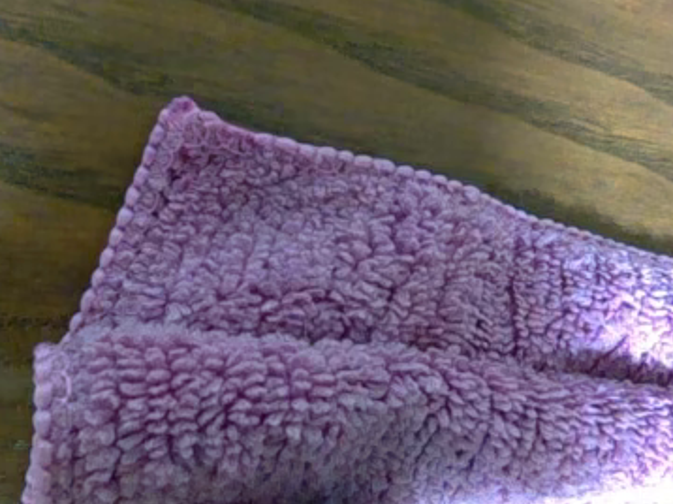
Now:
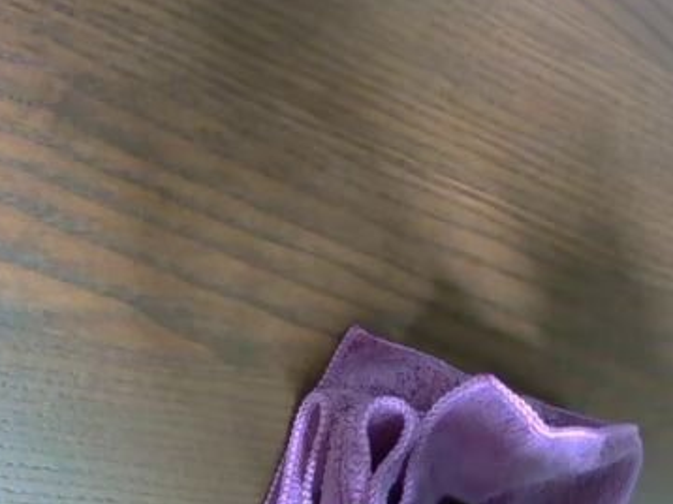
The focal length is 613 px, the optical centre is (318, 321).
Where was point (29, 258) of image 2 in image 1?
out of view
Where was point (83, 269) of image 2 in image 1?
out of view
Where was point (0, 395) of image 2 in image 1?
out of view
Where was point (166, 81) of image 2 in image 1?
out of view
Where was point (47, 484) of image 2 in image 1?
out of view
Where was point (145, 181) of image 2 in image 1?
out of view
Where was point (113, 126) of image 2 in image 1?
out of view
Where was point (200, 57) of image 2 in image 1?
out of view
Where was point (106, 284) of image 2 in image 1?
out of view
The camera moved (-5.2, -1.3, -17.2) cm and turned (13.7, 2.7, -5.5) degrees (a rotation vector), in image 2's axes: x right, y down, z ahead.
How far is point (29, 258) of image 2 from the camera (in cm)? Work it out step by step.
Same point in image 1: out of view, so can't triangulate
Estimated depth ≈ 19.4 cm
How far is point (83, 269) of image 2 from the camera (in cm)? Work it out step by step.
Same point in image 1: out of view, so can't triangulate
Estimated depth ≈ 20.1 cm
